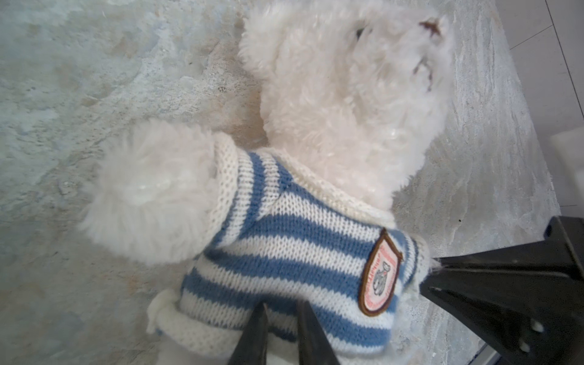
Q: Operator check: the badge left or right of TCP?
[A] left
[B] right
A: B
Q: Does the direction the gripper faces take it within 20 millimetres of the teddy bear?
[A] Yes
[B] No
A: B
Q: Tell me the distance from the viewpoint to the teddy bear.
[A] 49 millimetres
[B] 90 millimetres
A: B
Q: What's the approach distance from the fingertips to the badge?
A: 15 millimetres
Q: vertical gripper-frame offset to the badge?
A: up by 11 millimetres
